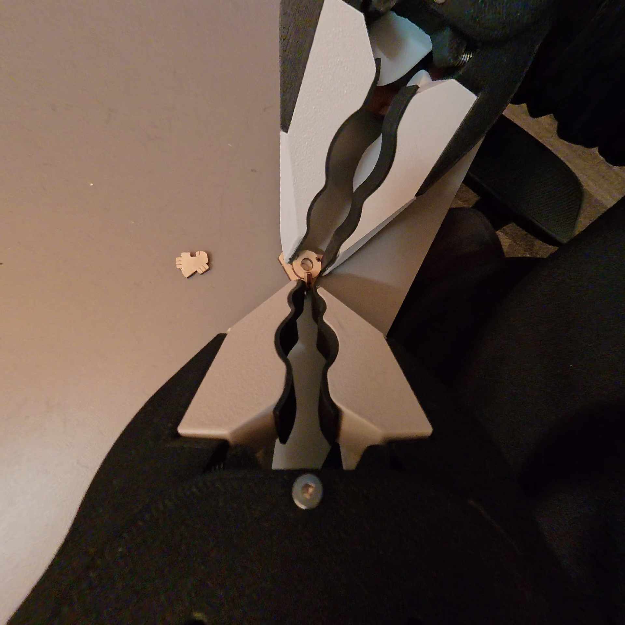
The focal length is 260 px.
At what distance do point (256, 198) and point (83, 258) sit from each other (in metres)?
0.098

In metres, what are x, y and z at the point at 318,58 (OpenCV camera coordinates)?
(0.002, -0.090, 0.093)

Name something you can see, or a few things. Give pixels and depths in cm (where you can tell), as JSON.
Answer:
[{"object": "plain grey table", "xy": [118, 135], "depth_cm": 14.8}, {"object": "black office chair", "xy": [527, 189], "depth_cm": 28.8}, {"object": "grey-brown carpet floor", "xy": [558, 142]}]

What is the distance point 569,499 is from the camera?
11.4 centimetres

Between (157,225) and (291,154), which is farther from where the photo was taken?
(157,225)

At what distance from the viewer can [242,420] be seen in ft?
0.219

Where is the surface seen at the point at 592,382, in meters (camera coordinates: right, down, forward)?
(0.129, 0.032, 0.120)

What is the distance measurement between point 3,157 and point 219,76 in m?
0.126

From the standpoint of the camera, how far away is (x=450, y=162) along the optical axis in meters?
0.118

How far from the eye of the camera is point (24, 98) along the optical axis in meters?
0.139

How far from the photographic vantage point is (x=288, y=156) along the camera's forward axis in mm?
111

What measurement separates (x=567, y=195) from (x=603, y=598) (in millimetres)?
368

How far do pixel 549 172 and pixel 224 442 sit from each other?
1.373 ft

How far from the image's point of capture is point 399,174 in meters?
0.119

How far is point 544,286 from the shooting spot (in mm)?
150

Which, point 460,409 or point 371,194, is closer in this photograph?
point 460,409

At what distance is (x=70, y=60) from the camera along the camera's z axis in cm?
14.7
